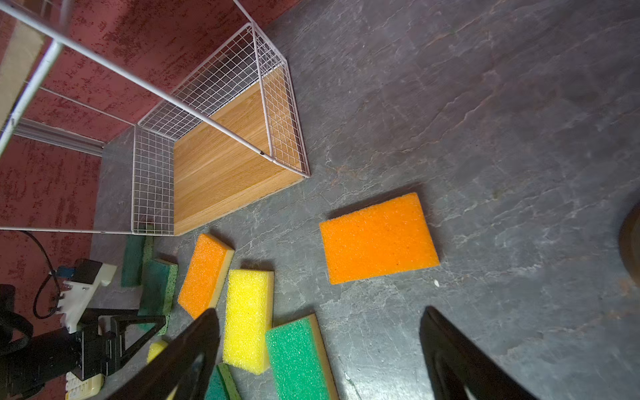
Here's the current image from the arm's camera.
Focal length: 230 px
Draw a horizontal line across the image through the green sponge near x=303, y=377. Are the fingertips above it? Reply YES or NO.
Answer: YES
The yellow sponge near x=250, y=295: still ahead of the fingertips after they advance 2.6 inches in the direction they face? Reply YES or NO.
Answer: YES
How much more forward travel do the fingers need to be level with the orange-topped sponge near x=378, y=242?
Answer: around 5 inches
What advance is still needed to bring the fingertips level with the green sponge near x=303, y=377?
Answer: around 3 inches
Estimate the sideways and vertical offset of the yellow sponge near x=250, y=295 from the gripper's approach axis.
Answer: 3 inches to the left / 6 inches down
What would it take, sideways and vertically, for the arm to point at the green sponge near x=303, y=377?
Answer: 0 inches to the left / 8 inches down
